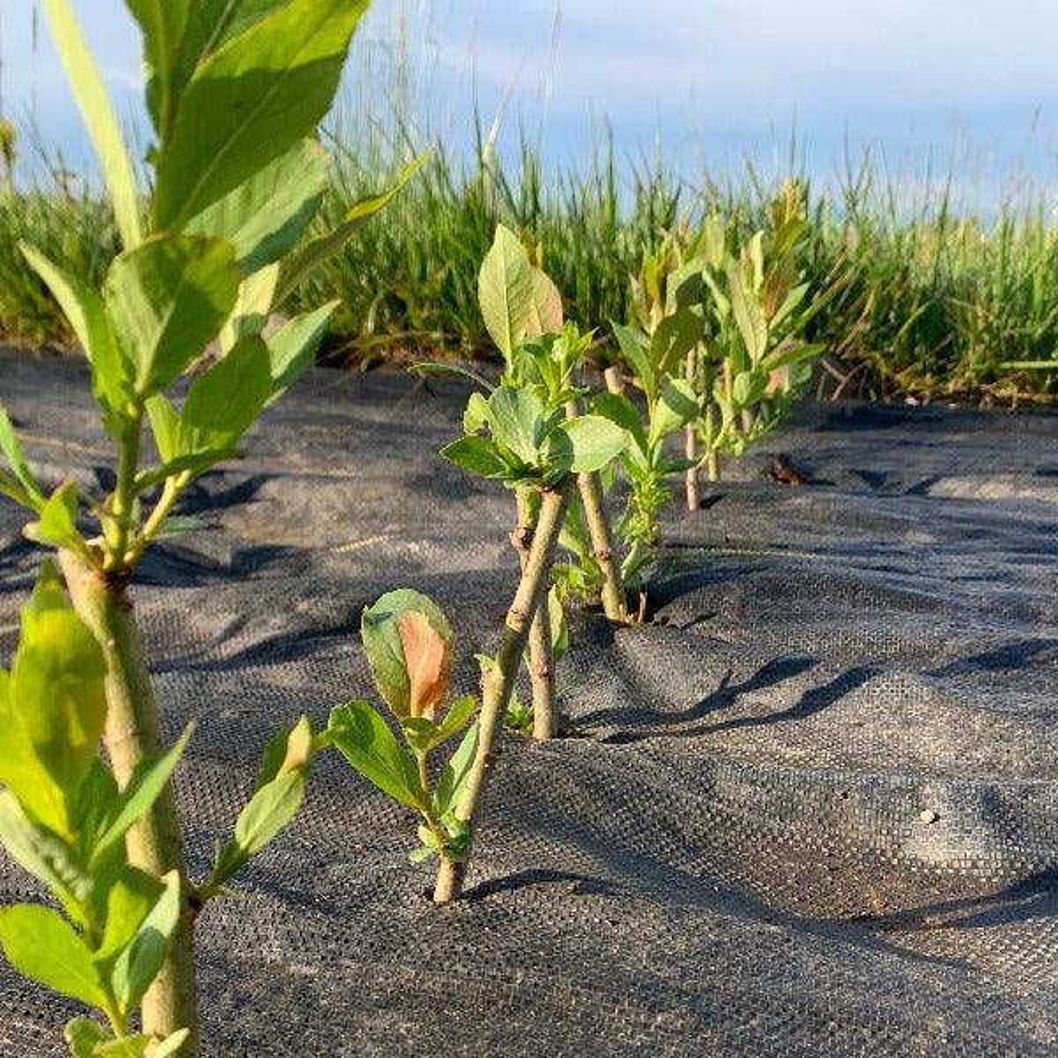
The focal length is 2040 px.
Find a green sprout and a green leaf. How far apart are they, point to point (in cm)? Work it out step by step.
Green sprout: at (418, 720), depth ≈ 64.9 cm
Green leaf: at (59, 695), depth ≈ 42.1 cm
Difference across the image ≈ 6.7 cm
Depth difference = 64.9 - 42.1 = 22.8 cm
Total distance = √(difference across the image² + depth difference²) = √(6.7² + 22.8²) = 23.8 cm
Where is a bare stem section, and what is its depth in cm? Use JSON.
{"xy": [124, 760], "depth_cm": 46.5}
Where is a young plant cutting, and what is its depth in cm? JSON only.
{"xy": [540, 482], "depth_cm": 68.7}
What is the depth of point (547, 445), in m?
0.674
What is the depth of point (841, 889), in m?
0.792
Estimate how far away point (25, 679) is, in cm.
41.8
